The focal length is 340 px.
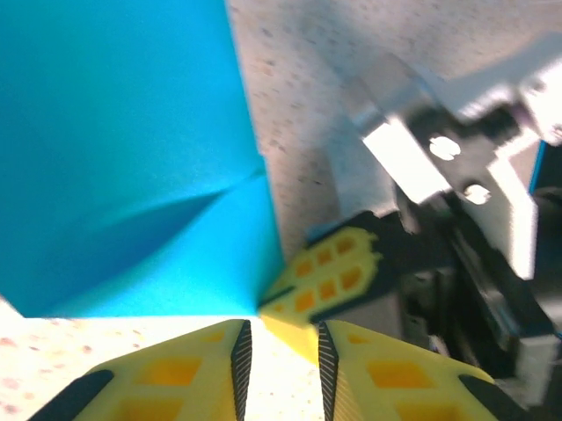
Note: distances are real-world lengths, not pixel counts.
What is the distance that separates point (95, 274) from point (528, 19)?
415 mm

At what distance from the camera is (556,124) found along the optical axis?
8.5cm

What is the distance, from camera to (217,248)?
0.14 metres

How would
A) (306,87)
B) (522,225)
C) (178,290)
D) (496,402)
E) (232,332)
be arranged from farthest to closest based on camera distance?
(306,87) → (178,290) → (522,225) → (232,332) → (496,402)

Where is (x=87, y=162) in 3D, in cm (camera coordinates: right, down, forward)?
(-5.6, -1.4, 9.8)

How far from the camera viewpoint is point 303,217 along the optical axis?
0.17 m

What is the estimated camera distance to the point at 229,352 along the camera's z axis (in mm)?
70

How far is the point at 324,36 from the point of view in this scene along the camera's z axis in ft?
0.49

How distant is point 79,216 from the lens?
98mm

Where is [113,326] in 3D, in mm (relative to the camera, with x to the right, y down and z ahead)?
(-59, 41, 119)

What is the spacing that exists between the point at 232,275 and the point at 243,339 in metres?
0.07

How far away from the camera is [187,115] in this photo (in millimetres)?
116

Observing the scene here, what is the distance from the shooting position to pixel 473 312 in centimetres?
12.6

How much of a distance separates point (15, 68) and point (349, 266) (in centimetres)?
12.6

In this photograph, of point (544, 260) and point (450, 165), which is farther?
point (544, 260)

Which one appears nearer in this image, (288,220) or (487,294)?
(487,294)

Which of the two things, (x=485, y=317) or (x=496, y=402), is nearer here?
(x=496, y=402)

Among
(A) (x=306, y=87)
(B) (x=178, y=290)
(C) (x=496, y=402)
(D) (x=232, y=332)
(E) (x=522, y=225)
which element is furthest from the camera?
(A) (x=306, y=87)

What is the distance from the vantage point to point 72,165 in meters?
0.10

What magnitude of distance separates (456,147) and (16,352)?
0.460ft

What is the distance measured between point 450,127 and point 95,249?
108mm

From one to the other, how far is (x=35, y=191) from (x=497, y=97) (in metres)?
0.12

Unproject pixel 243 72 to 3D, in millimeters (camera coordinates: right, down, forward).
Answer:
(-14, -52, 127)
